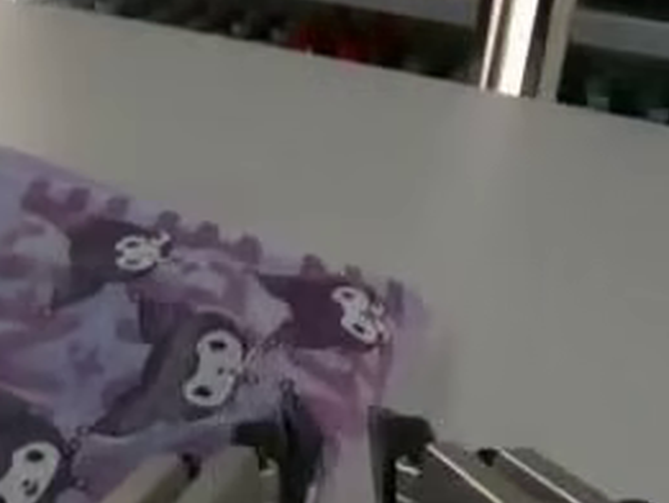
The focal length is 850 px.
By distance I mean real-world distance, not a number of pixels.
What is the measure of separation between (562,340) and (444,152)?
6.65 inches

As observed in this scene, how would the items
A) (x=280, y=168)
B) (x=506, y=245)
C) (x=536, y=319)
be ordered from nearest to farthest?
(x=536, y=319) < (x=506, y=245) < (x=280, y=168)

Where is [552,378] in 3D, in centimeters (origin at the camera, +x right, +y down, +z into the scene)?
(8.0, 4.7, 31.4)

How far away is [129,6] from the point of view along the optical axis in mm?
1387

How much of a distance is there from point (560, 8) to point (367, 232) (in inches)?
27.94

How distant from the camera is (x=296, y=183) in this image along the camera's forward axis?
0.43 metres

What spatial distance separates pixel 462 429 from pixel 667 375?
0.09 meters

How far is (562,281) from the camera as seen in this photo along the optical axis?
371 millimetres

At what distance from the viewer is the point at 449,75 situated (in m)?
1.24

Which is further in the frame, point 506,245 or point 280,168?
point 280,168

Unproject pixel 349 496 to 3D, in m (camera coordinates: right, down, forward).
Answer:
(0.005, 0.078, 0.272)

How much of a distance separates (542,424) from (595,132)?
26.9 cm

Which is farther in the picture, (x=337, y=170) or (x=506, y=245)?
(x=337, y=170)

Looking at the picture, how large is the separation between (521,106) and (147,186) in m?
0.25

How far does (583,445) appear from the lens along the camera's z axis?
287mm

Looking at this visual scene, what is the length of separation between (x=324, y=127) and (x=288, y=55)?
12.0 centimetres

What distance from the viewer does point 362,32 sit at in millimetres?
1256

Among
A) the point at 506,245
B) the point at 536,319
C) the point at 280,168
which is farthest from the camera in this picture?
the point at 280,168

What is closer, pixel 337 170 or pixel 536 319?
pixel 536 319

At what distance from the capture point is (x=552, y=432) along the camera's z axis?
290 mm

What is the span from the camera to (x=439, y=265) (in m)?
0.37

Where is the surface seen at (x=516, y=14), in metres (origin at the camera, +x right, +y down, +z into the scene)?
(0.195, -0.255, 0.920)

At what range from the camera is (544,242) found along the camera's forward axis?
0.40 meters
